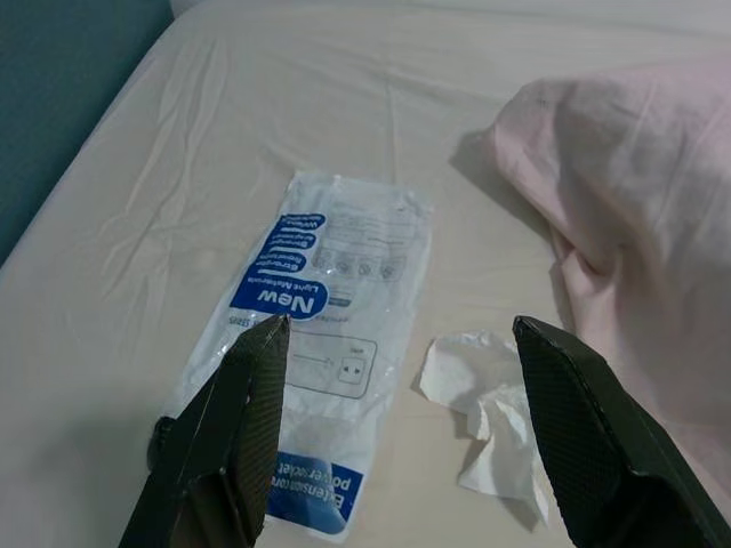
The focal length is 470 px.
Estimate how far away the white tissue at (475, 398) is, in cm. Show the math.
Physical size ≈ 12.1 cm
Edge pixels: (460, 335), (500, 495)
Size in pixels = √((500 - 460)² + (495 - 335)²) = 165 px
Distance = focal length · physical size / size in pixels = 470 · 12.1 / 165 = 34.5 cm
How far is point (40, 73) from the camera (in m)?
0.506
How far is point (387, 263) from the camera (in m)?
0.439
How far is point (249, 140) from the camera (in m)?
0.577
